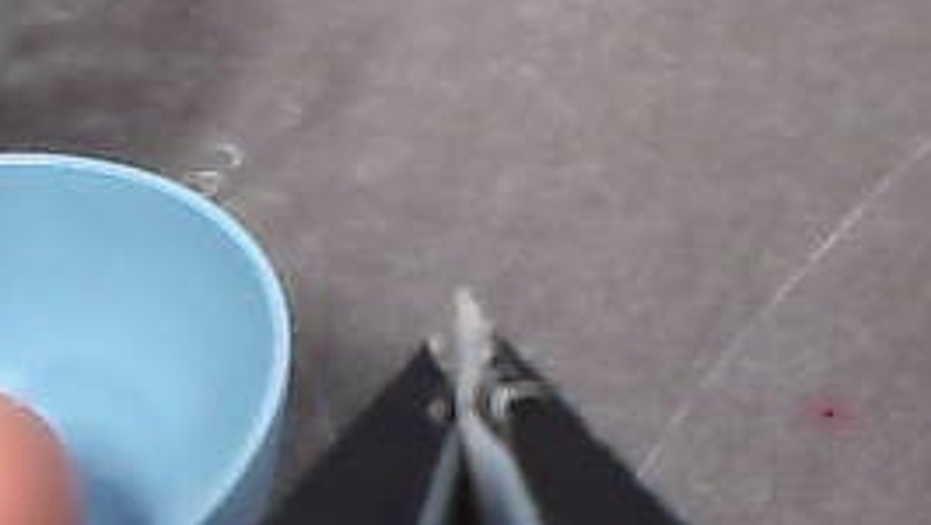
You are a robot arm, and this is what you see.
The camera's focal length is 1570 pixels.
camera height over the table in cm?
22.0
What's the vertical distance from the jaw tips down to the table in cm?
12.8
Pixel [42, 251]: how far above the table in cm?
4.2
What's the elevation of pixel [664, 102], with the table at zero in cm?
0.0
